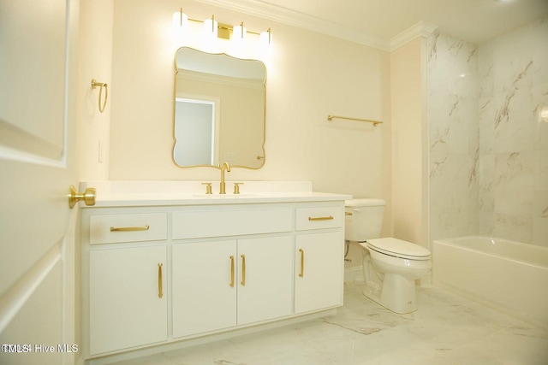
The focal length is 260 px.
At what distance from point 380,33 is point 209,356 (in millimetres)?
3048

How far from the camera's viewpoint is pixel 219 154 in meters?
2.03

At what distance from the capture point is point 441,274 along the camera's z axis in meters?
2.46

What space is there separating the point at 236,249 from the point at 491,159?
2851mm

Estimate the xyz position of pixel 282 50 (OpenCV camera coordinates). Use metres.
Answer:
(0.07, -1.14, 2.28)

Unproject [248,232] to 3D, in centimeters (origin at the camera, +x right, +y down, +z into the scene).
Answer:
(-15, 29, 155)

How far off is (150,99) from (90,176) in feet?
2.41

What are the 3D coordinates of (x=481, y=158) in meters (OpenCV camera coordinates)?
(2.23, -0.26, 2.84)

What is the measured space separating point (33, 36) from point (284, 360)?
1640mm

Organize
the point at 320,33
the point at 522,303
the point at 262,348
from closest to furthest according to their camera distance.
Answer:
the point at 262,348
the point at 522,303
the point at 320,33

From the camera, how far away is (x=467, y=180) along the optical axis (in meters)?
2.76

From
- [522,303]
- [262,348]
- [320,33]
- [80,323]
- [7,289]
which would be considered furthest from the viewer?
[320,33]

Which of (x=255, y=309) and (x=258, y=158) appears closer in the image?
(x=255, y=309)

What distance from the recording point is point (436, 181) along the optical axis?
8.37 ft

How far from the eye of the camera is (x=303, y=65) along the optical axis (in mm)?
2367

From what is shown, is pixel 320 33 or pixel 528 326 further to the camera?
pixel 320 33

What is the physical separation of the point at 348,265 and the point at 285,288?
1.14 m

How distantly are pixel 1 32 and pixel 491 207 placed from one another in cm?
358

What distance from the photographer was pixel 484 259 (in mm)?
2127

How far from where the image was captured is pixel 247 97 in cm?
213

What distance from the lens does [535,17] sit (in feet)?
7.86

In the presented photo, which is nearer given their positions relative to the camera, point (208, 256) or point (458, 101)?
point (208, 256)

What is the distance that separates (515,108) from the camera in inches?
101
